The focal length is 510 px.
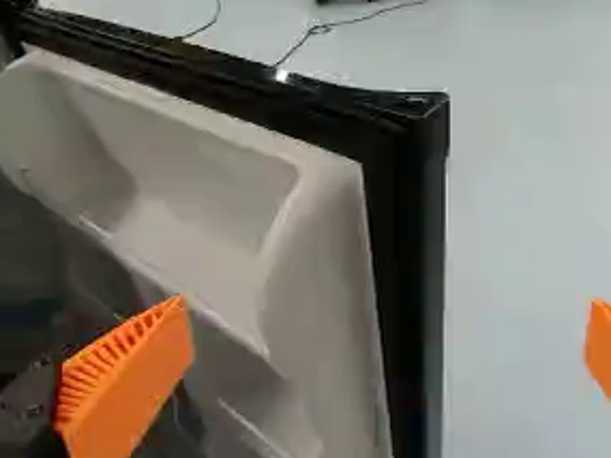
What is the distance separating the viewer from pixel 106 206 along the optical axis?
0.512 metres

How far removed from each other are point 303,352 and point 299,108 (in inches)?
5.64

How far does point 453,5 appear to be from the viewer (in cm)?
294.9

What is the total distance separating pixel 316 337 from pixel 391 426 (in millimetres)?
148

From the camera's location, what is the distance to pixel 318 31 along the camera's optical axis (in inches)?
111.90

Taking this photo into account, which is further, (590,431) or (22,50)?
(590,431)

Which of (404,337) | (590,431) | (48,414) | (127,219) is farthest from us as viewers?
(590,431)

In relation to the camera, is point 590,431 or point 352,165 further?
point 590,431

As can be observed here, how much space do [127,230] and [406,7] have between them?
2975mm

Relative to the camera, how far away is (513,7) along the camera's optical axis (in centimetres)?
280.6

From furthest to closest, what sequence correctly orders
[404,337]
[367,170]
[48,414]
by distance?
[404,337] > [367,170] > [48,414]

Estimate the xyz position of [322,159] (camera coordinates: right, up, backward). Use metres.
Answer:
(0.010, 0.038, -0.279)

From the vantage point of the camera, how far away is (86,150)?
1.717 feet

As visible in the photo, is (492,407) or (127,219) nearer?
(127,219)

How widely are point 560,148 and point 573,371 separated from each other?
920mm

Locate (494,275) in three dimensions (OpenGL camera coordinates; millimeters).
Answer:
(472, -118, -1230)

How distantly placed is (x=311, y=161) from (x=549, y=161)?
1545 millimetres

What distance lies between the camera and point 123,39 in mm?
395

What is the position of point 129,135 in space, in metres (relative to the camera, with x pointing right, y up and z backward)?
(-0.139, 0.076, -0.440)

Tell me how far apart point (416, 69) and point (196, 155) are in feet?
6.995

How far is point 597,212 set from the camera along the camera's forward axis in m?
1.365

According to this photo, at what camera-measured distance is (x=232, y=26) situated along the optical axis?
3.056 meters

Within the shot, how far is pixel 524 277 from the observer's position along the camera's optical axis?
1212 millimetres
